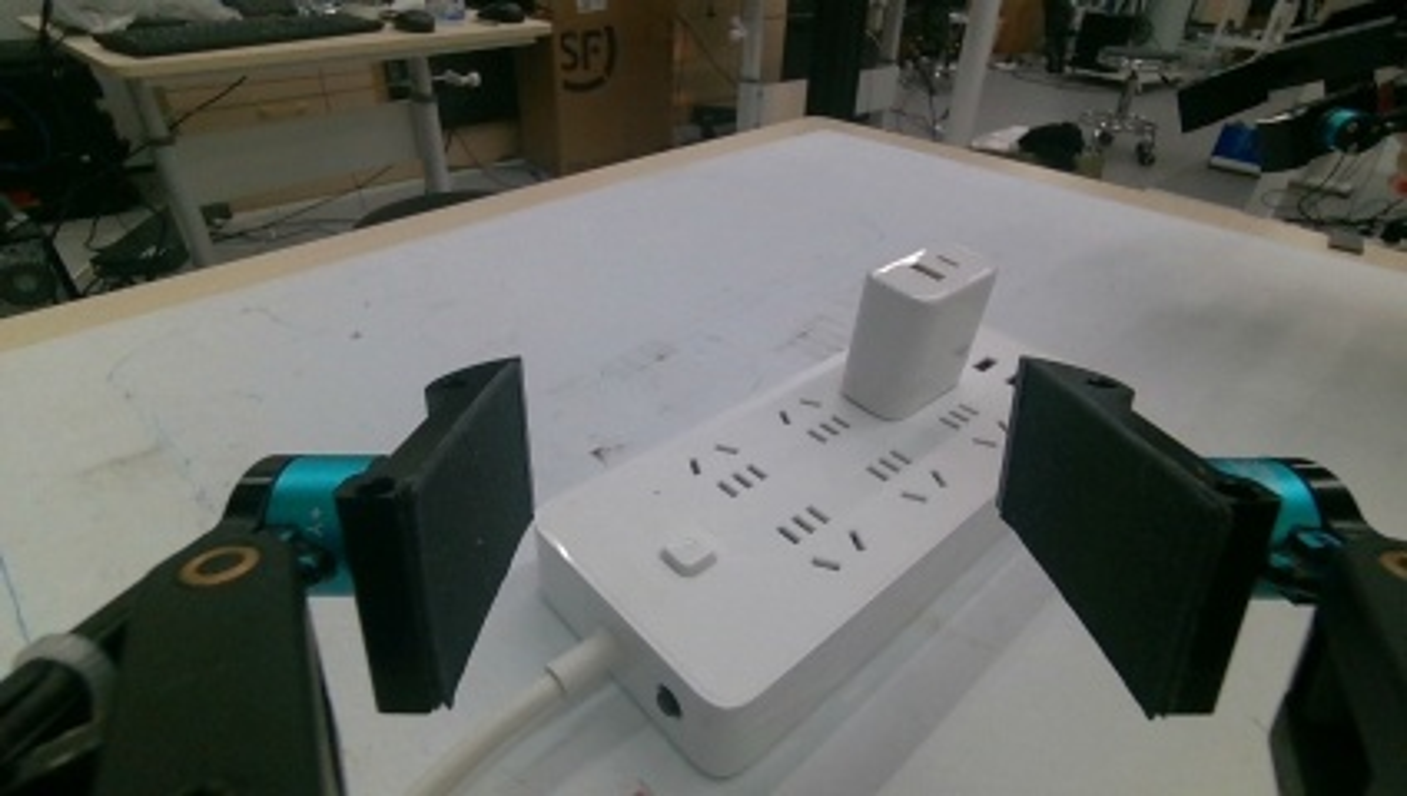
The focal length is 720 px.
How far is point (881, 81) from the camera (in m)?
2.549
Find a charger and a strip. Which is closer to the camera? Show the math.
Charger: pixel (917, 333), depth: about 23.4 cm
Strip: pixel (798, 548), depth: about 20.4 cm
Depths: 20.4 < 23.4
Answer: strip
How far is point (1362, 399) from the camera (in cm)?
33.8
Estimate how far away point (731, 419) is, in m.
0.253
